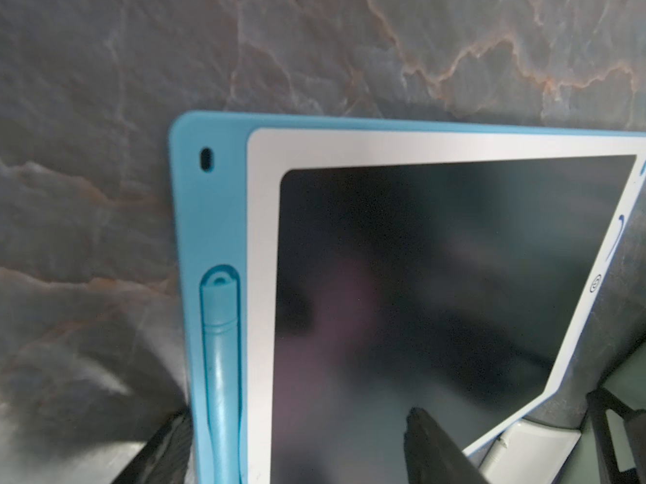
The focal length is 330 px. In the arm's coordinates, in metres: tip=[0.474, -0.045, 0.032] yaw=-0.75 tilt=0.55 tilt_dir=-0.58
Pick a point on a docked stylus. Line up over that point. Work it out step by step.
Docked stylus: pixel (220, 368)
Where the gripper would land: (274, 406)
Error right in the picture ≈ -0.016 m
Error up in the picture ≈ 0.021 m
Picture right, in the arm's axes = (cos(yaw), sin(yaw)) = (cos(-0.75), sin(-0.75)) = (0.732, -0.682)
Picture up, in the arm's axes = (-sin(yaw), cos(yaw)) = (0.682, 0.732)
Move = error right × picture right + error up × picture up = -0.016 × (0.732, -0.682) + 0.021 × (0.682, 0.732) = (0.003, 0.026) m
Target = tip + move = (0.474, -0.045) + (0.003, 0.026) = (0.477, -0.019) m
Distance to move = √(0.003² + 0.026²) = 0.026 m
Already lined up (within 0.02 m)? 0.026 ≥ 0.02, so no
